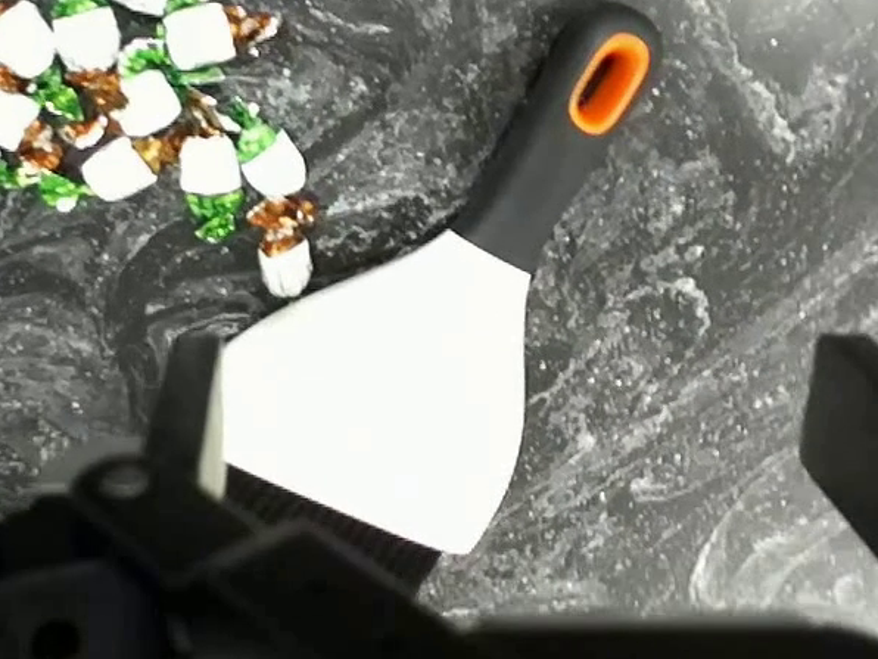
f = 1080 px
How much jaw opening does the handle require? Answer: Approx. 3.4 cm.
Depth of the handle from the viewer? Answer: Approx. 37.8 cm.
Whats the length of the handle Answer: Approx. 9.8 cm.
